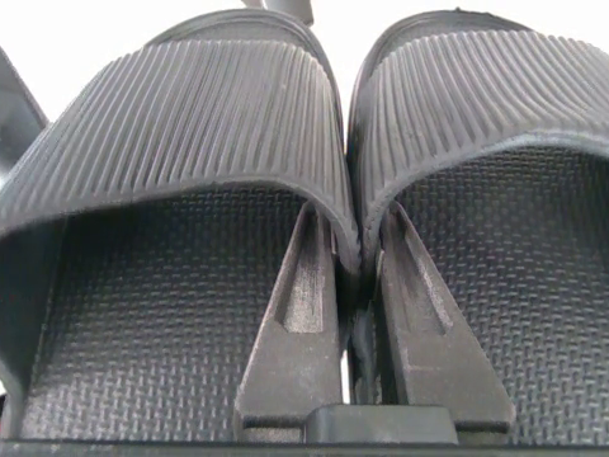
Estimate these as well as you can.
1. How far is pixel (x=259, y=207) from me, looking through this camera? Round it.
Maybe 5 in.
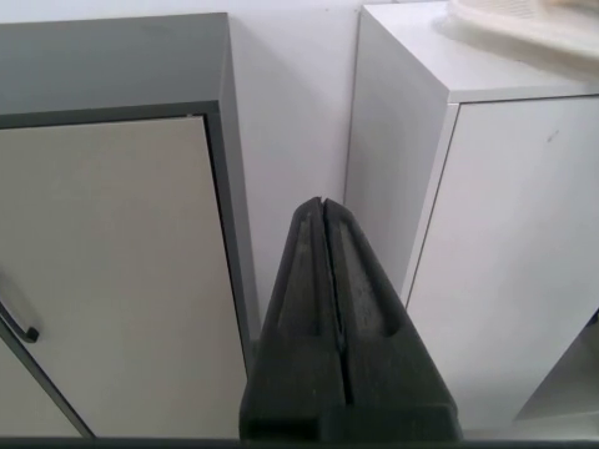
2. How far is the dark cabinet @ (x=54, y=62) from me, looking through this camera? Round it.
Maybe 14 in.
